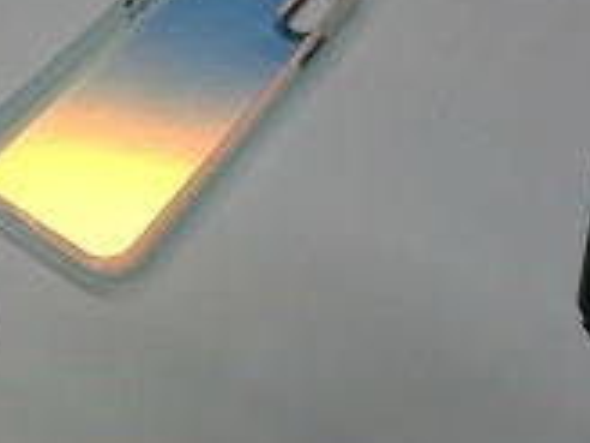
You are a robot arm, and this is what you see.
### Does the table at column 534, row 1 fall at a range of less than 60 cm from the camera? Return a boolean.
true

